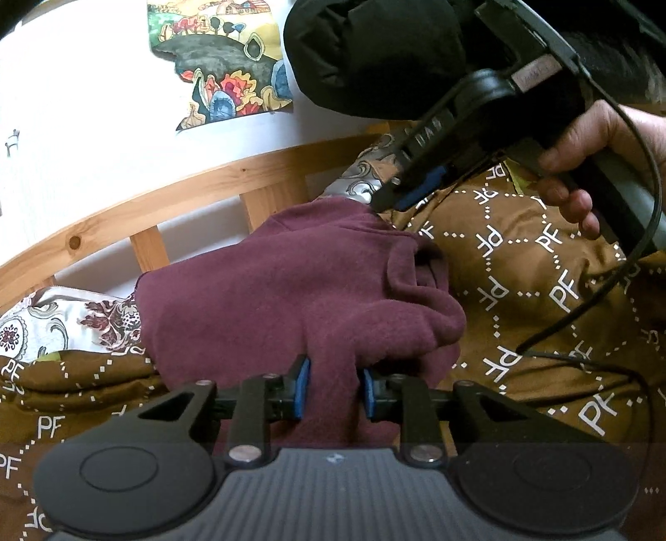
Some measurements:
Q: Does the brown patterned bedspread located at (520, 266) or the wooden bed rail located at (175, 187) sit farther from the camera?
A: The wooden bed rail
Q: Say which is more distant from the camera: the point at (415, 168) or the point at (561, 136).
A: The point at (415, 168)
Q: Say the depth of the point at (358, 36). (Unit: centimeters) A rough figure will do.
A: About 26cm
